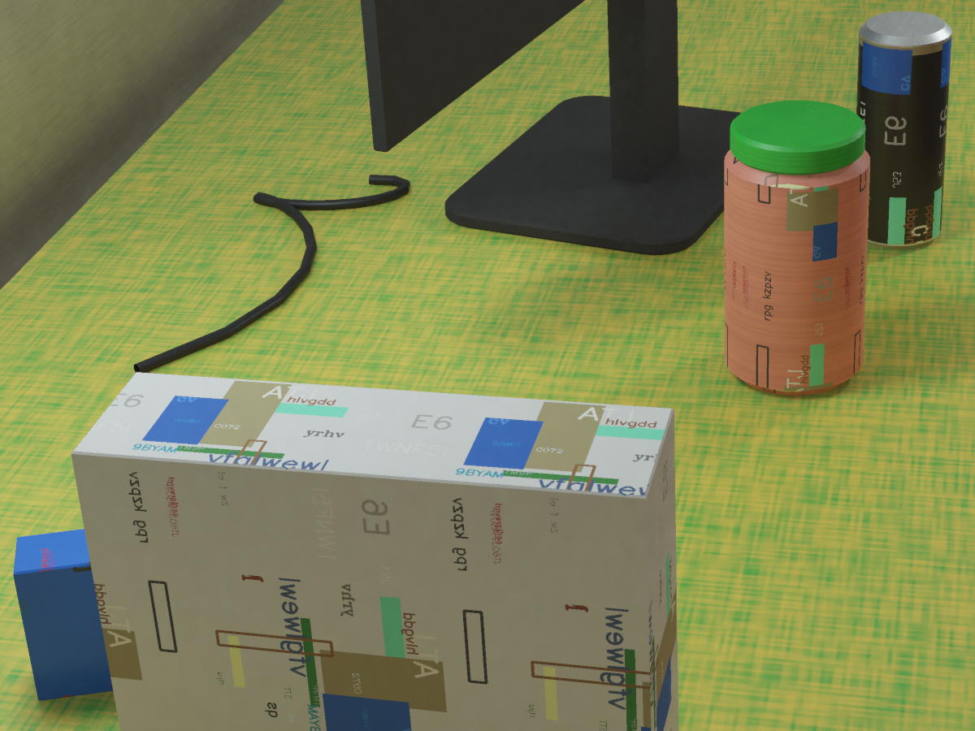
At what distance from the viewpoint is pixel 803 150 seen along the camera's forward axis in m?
1.002

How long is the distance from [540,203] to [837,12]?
0.441 m

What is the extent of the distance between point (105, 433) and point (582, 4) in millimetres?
990

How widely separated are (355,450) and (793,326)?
37.9 centimetres

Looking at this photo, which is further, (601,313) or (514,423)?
(601,313)

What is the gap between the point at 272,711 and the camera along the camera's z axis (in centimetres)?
77.7

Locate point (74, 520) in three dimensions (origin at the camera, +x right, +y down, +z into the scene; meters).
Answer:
(-0.204, 0.076, 1.001)

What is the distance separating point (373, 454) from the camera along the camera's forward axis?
0.727 metres

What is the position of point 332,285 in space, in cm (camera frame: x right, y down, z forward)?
(-9.3, -4.8, 122.0)

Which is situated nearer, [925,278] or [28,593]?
[28,593]

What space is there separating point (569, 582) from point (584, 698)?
0.166 ft

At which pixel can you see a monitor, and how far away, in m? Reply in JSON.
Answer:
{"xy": [571, 143], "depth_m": 1.371}

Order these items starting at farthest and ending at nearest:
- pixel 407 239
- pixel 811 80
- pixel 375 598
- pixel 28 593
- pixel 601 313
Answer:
pixel 811 80 > pixel 407 239 > pixel 601 313 > pixel 28 593 > pixel 375 598

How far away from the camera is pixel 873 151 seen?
1.194 m

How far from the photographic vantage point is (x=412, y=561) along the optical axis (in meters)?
0.728

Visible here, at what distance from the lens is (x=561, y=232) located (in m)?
1.251

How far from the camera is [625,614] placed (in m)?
0.717

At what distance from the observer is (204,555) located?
0.749m
